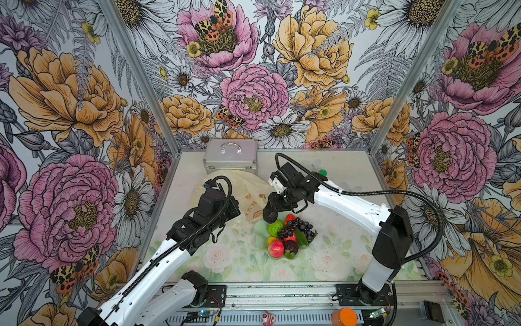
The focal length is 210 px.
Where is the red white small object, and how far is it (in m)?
(268, 319), 0.667 m
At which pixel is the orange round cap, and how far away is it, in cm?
(346, 316), 62.5 cm
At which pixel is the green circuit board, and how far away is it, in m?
(381, 312), 0.720 m
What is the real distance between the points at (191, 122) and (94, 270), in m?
0.765
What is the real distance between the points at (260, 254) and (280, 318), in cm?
22.5
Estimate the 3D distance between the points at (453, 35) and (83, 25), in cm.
125.9
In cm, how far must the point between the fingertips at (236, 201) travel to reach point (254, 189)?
14.5
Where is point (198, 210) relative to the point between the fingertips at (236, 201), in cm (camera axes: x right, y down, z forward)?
-7.2, -1.0, -21.4
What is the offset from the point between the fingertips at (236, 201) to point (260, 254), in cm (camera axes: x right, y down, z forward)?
8.6, 23.4, 8.3
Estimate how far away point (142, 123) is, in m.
0.953
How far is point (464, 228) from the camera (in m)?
0.707
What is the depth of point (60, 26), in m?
0.571
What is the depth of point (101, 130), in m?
0.711
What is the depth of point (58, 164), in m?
0.564
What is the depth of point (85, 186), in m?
0.647
